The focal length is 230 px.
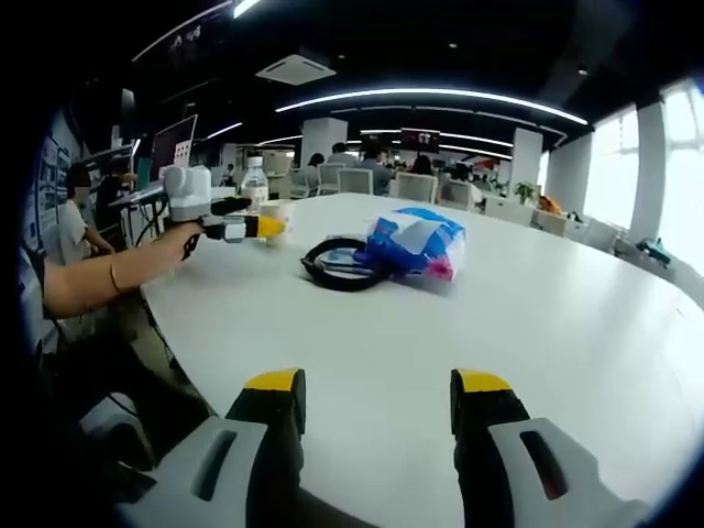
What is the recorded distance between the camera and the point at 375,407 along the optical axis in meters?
0.147

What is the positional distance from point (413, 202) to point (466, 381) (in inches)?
45.03

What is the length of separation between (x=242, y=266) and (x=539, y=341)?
0.435 meters

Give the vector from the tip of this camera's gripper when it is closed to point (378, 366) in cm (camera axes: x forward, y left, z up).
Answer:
(5.7, 0.4, -2.7)

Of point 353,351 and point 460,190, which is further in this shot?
point 460,190

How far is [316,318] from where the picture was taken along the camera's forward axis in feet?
0.786

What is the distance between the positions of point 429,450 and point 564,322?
0.280 metres

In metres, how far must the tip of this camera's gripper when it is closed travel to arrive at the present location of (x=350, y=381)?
0.059

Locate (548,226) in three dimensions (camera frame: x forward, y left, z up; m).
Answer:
(2.567, -2.561, 0.622)

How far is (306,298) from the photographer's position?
273 millimetres

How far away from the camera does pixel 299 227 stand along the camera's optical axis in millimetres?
565

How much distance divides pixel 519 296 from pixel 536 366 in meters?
0.160

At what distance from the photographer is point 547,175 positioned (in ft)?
12.786

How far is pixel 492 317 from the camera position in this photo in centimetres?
25.9

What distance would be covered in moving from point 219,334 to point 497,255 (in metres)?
0.545

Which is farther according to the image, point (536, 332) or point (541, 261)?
point (541, 261)

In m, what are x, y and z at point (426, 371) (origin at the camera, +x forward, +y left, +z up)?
(0.181, -0.048, -0.087)

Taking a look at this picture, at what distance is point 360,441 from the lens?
4.72 inches

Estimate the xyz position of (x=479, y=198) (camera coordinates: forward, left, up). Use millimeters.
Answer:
(2922, -1544, 1002)

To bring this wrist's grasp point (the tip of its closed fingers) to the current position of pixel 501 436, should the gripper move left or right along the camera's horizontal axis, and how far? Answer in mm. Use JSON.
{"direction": "right", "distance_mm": 30}

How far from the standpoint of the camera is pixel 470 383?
0.086m

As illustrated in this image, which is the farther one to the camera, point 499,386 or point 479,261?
point 479,261

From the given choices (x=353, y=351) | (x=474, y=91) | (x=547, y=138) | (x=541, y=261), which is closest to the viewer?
(x=353, y=351)

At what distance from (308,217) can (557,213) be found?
3554mm

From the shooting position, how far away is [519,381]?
163mm

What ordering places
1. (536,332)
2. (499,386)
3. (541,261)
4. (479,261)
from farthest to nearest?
(541,261) > (479,261) > (536,332) > (499,386)

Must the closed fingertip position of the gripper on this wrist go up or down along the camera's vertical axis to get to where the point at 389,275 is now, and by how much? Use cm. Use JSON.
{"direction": "up", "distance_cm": 4.6}
